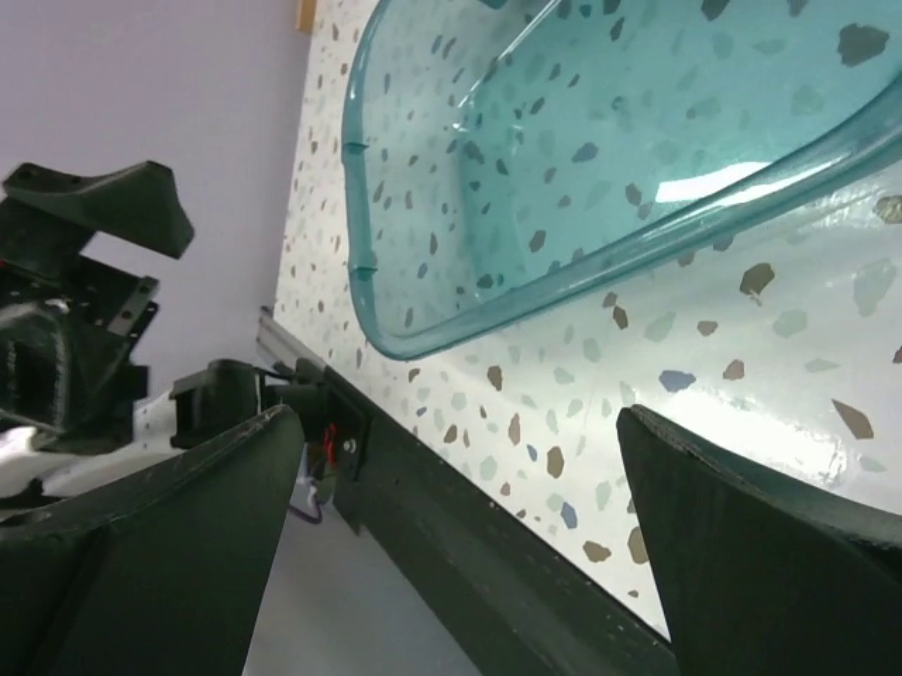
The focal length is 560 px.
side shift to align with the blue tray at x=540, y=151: Right: 5.2 cm
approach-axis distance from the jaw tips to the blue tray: 24.8 cm
